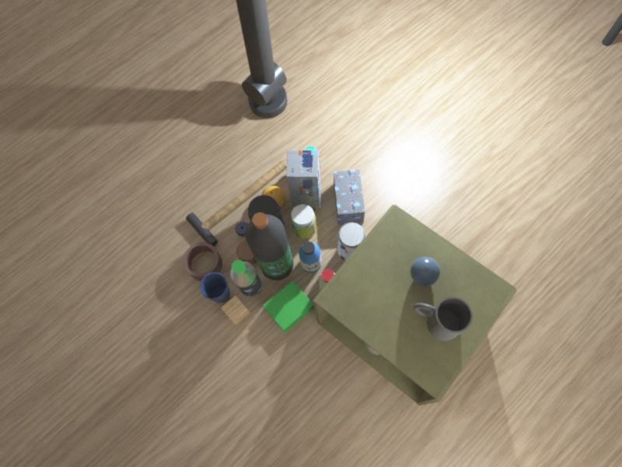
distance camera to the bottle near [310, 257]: 118.9 cm
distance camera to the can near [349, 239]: 118.1 cm
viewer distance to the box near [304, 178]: 116.9 cm
